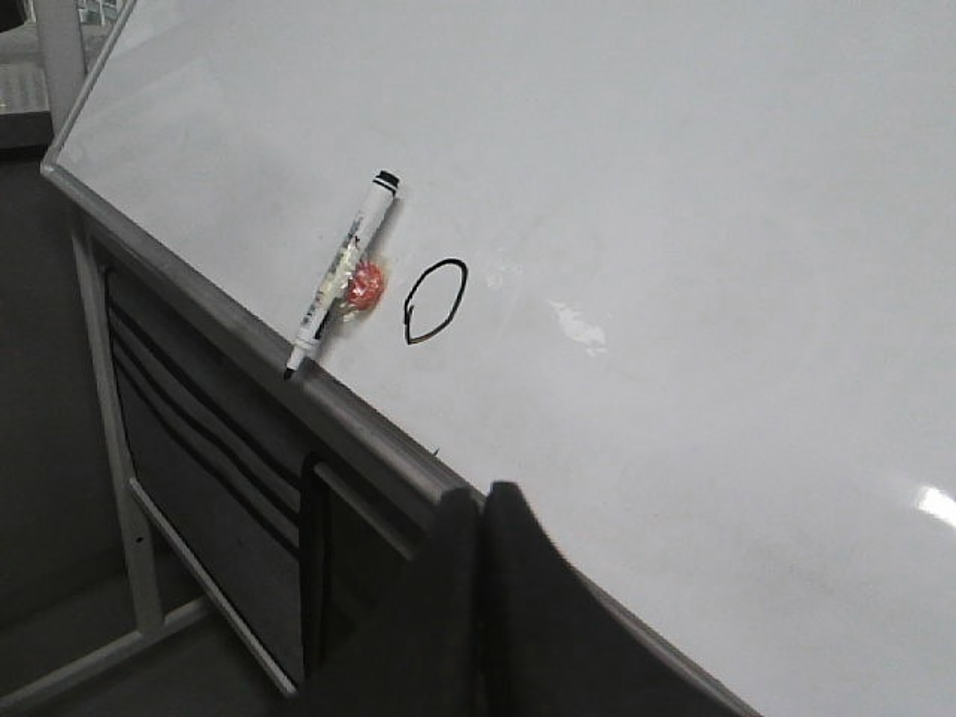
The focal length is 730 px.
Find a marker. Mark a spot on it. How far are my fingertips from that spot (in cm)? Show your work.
Where the fingertips would meet: at (488, 541), depth ≈ 11.7 cm
Marker: at (383, 190), depth ≈ 43.3 cm
Forward = object depth - fingertip depth = 43.3 - 11.7 = 31.6 cm
Right of the fingertips ≈ -6.0 cm
Down from the fingertips ≈ -12.2 cm
Total distance = √(forward² + right² + down²) = √(31.6² + (-6.0)² + (-12.2)²) = 34.4 cm
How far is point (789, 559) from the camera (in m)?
0.286
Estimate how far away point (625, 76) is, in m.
0.382
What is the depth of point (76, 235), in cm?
79.4
